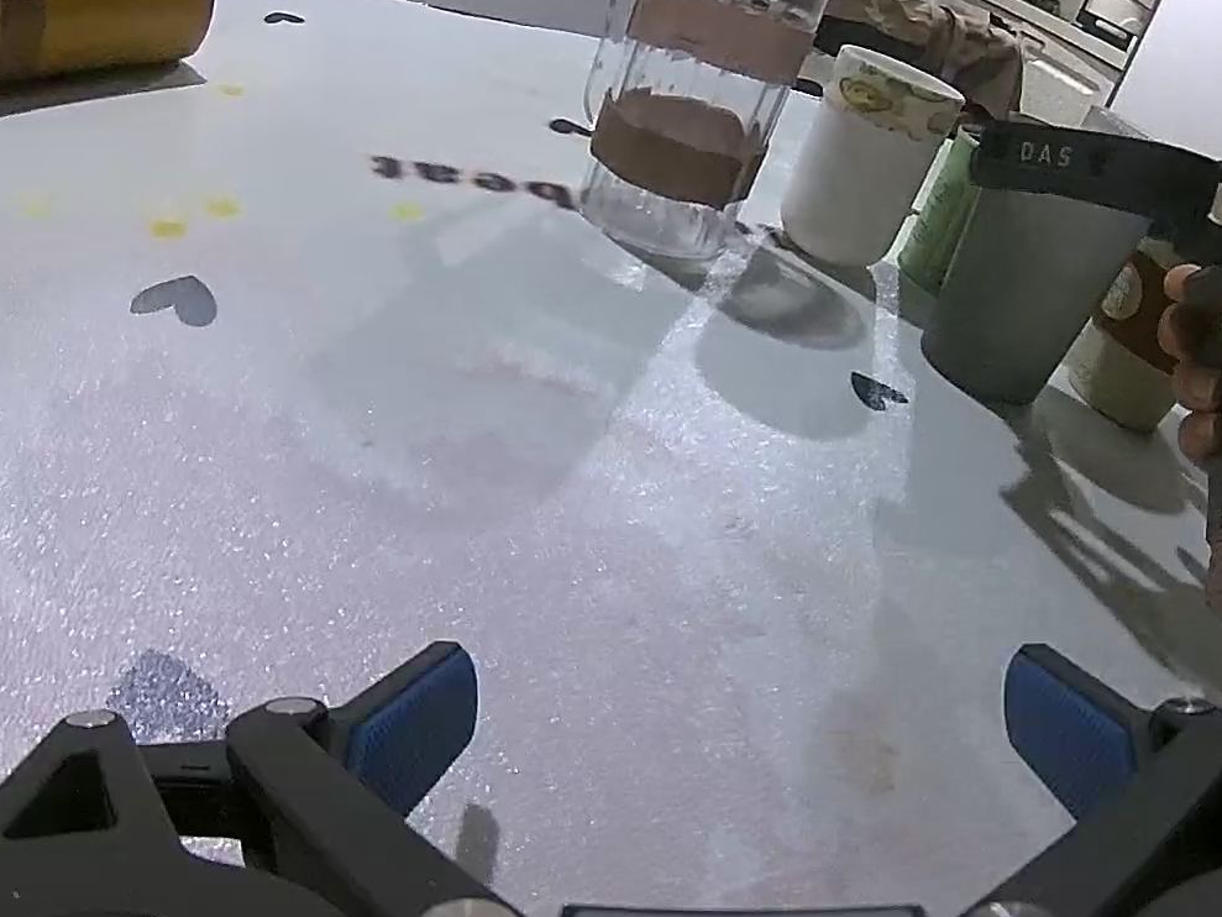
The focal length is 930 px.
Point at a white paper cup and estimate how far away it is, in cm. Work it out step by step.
Location: (882, 121)
Edges: (805, 140), (920, 184)
Size in pixels = √((920 − 805)² + (184 − 140)²) = 123 px
Actual size ≈ 6.0 cm
Depth = focal length × actual size / size in pixels = 930 × 6.0 / 123 = 45.4 cm
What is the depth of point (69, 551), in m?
0.17
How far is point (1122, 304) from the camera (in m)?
0.42
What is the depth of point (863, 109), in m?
0.41
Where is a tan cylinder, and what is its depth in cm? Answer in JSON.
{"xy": [52, 4], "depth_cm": 30.3}
